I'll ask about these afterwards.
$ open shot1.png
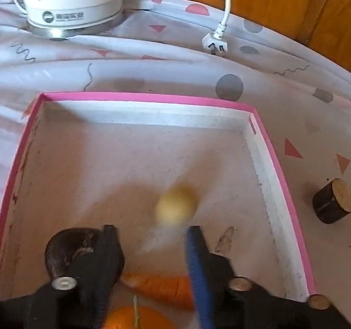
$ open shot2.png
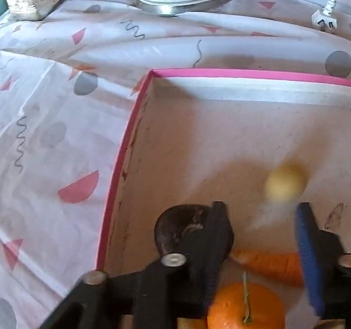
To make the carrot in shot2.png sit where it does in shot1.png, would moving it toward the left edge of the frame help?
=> yes
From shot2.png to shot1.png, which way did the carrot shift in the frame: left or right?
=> left
